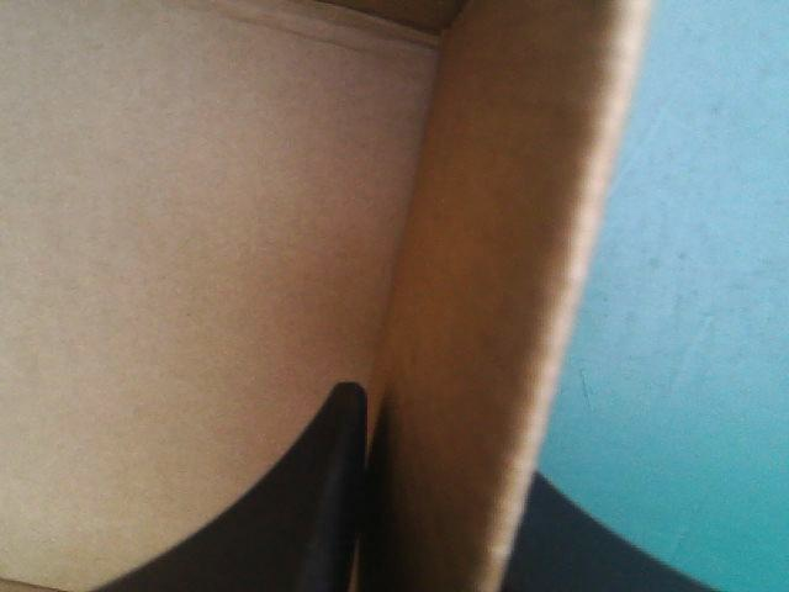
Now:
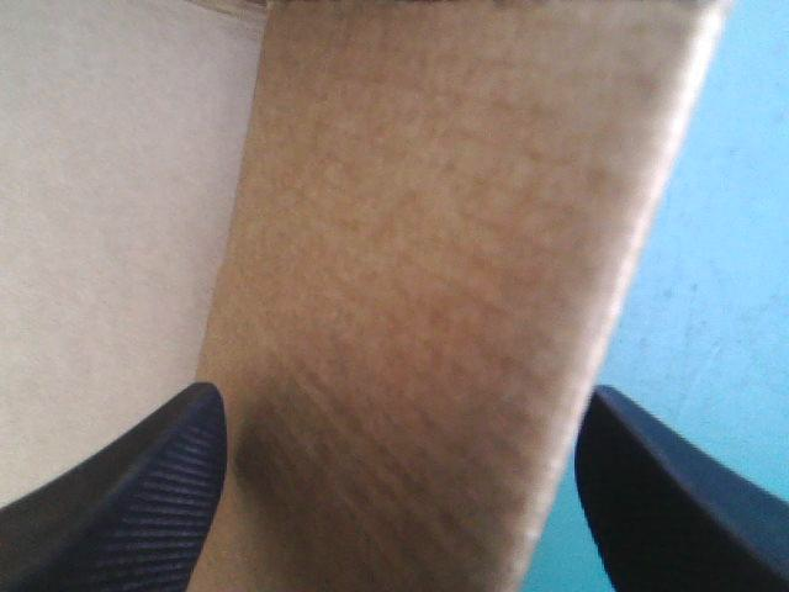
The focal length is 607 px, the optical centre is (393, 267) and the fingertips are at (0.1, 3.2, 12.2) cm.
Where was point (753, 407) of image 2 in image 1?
[750, 379]
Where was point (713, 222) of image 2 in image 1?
[699, 185]
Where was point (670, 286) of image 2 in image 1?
[656, 255]
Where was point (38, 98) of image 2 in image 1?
out of view
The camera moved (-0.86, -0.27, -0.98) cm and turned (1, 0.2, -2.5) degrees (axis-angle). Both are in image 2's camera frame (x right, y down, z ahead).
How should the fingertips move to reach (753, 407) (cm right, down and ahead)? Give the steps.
Same point in image 1: (750, 379)
Lens distortion: small
Corrected for the turn = (750, 379) rotated by (-1, -0.2, 2.5) degrees = (743, 405)
Shift in x = 743 − 753 = -10 px
Pixels from centre = 743 − 393 = 350 px
Depth = (focal length × move right − pixels from centre × move ahead) ÷ shift = (607 × (-0.86) − 350 × (-0.98)) ÷ (-10) = (-522.02 − (-343)) ÷ (-10) = -179.02 ÷ (-10) = 17.9 cm
Right of the camera = (x − centre x) × depth ÷ focal length = (753 − 393) × 17.9 ÷ 607 = 10.6 cm
Down from the camera = (y − centre y) × depth ÷ focal length = (407 − 267) × 17.9 ÷ 607 = 4.1 cm
Offset = (right, down, depth) − fingertips = (10.6, 4.1, 17.9) − (0.1, 3.2, 12.2) = (10.5, 0.9, 5.7) cm
Between the fingers? no
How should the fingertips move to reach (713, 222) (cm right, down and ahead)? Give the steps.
Same point in image 1: (699, 185)
Lens distortion: small
Corrected for the turn = (699, 185) rotated by (-1, -0.2, 2.5) degrees = (699, 209)
Shift in x = 699 − 713 = -14 px
Pixels from centre = 699 − 393 = 306 px
Depth = (focal length × move right − pixels from centre × move ahead) ÷ shift = (607 × (-0.86) − 306 × (-0.98)) ÷ (-14) = (-522.02 − (-299.88)) ÷ (-14) = -222.14 ÷ (-14) = 15.9 cm
Right of the camera = (x − centre x) × depth ÷ focal length = (713 − 393) × 15.9 ÷ 607 = 8.4 cm
Down from the camera = (y − centre y) × depth ÷ focal length = (222 − 267) × 15.9 ÷ 607 = -1.2 cm
Offset = (right, down, depth) − fingertips = (8.4, -1.2, 15.9) − (0.1, 3.2, 12.2) = (8.3, -4.4, 3.7) cm
Between the fingers? no
